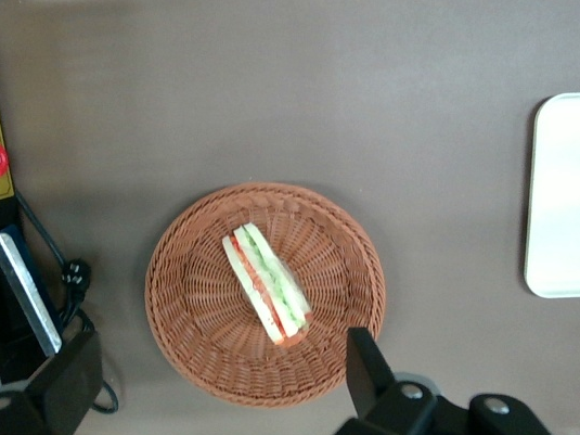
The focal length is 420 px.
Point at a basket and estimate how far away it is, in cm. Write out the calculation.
Position in the image: (189, 353)
Edge pixels: (195, 384), (333, 202)
Span in pixels = √((333 − 195)² + (384 − 202)²) = 228 px
True span ≈ 29.5 cm
Distance from the camera = focal length × true span ÷ span in pixels = 420 × 29.5 ÷ 228 = 54.3 cm
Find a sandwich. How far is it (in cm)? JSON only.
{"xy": [267, 283], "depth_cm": 47.1}
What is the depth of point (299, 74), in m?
0.52
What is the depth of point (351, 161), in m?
0.54
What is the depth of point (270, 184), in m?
0.49
